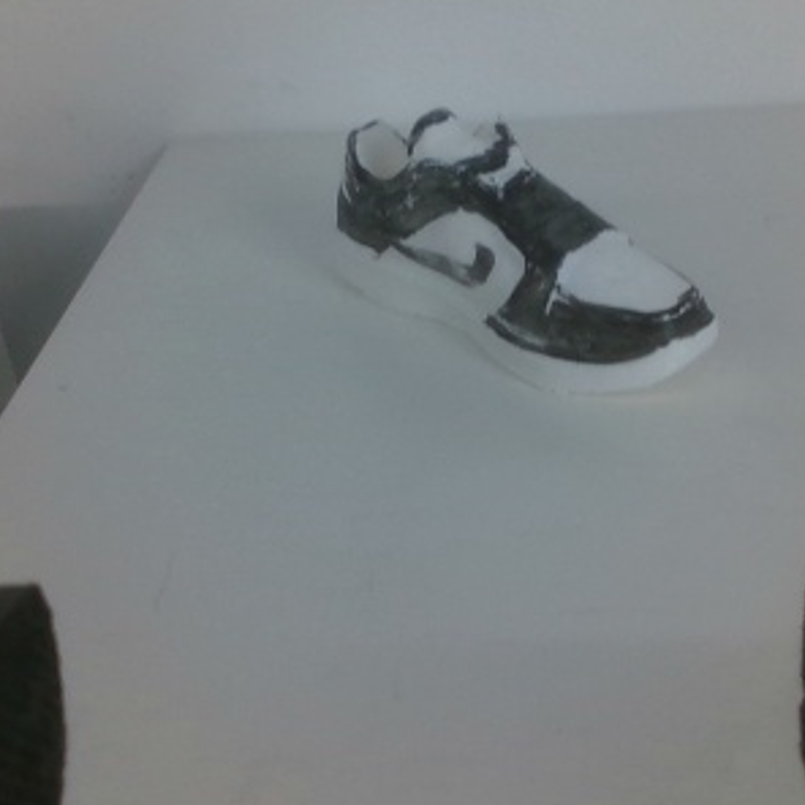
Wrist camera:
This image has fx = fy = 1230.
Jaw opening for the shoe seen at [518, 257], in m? 0.063 m.
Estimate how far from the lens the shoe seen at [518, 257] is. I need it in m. 0.423 m.
